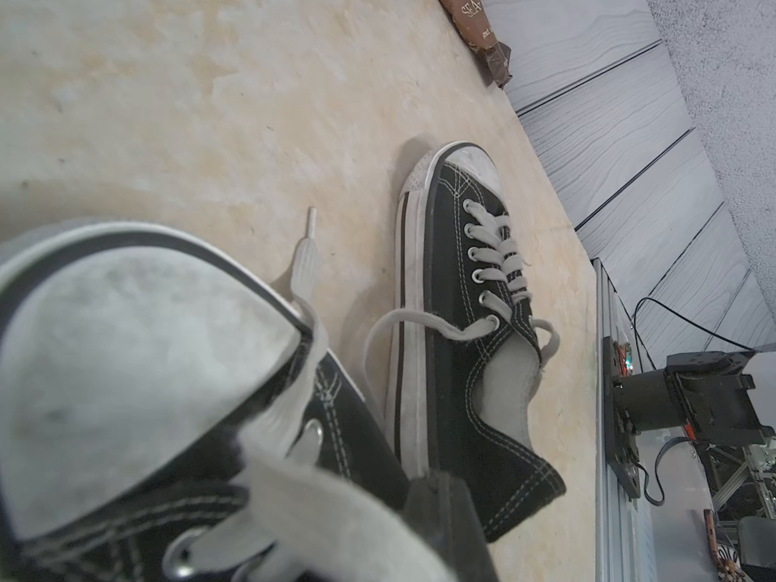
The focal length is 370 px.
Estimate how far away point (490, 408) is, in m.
0.192
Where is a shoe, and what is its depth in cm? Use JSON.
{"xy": [469, 359], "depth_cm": 20.0}
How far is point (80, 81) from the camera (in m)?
0.120
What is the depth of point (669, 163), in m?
0.589
